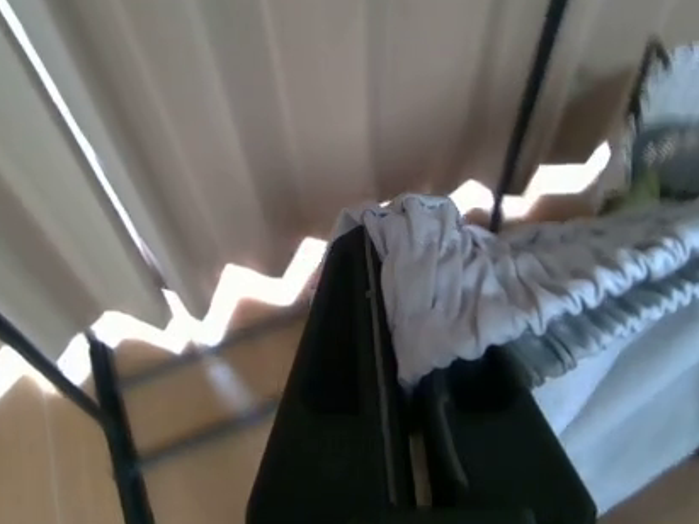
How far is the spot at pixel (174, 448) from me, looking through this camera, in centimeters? About 98 cm.
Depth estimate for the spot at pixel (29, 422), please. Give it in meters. About 1.02 m.
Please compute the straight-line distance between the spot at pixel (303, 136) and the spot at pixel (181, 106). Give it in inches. About 8 in.
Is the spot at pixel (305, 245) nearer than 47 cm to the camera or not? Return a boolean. False
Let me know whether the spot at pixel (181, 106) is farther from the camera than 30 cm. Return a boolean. True
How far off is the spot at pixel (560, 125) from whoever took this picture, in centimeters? About 113 cm.
